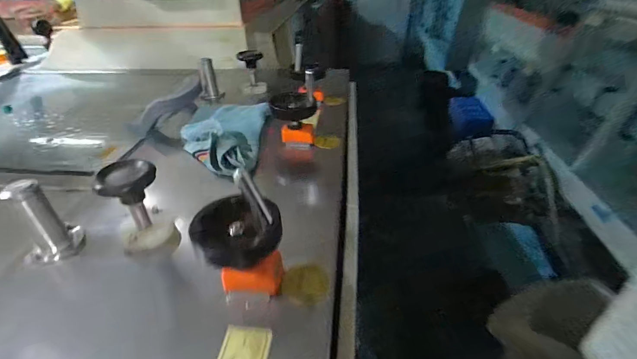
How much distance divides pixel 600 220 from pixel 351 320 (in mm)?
1429

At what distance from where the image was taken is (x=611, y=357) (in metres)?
0.588

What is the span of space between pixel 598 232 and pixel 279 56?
1442 mm

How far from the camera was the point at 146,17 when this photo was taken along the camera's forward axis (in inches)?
46.03

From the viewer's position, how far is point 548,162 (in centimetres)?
155.0

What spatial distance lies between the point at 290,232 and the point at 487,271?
795mm

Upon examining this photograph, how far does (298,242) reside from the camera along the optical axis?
2.415ft

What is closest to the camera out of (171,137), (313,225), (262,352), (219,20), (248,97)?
(262,352)

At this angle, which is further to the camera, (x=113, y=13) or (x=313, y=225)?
(x=113, y=13)

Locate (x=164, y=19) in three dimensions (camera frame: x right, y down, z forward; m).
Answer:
(-0.538, -0.560, 1.163)

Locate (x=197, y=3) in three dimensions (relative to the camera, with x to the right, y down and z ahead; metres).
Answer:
(-0.406, -0.592, 1.118)

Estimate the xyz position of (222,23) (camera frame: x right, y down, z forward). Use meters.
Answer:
(-0.331, -0.537, 1.145)

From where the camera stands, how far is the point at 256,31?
4.158ft

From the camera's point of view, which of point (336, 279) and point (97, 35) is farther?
point (97, 35)

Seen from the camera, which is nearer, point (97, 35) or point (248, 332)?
point (248, 332)

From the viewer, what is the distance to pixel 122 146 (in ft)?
2.438

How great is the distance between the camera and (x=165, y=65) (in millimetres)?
1242

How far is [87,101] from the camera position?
3.464 ft

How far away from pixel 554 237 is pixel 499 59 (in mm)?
1135

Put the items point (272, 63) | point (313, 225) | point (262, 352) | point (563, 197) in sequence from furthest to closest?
point (563, 197) > point (272, 63) > point (313, 225) > point (262, 352)

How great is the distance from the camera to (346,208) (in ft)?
1.885

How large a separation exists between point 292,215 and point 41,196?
43.5cm

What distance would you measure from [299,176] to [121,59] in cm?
97.9
